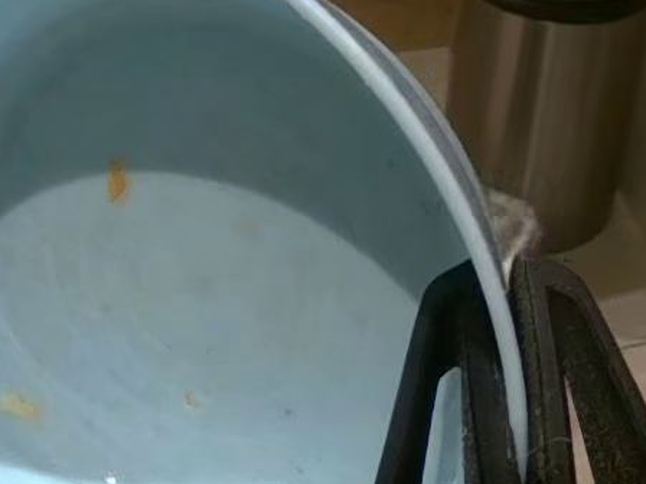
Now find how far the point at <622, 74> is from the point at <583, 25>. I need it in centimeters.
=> They're about 9.1 cm apart.
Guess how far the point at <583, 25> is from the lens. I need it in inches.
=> Depth: 34.9 in.
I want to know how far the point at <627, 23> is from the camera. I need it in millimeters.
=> About 900 mm.
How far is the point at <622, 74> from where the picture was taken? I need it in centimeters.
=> I'd estimate 94.8 cm.
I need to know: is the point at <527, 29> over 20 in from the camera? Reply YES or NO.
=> YES
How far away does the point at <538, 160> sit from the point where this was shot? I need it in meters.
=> The depth is 0.996 m.
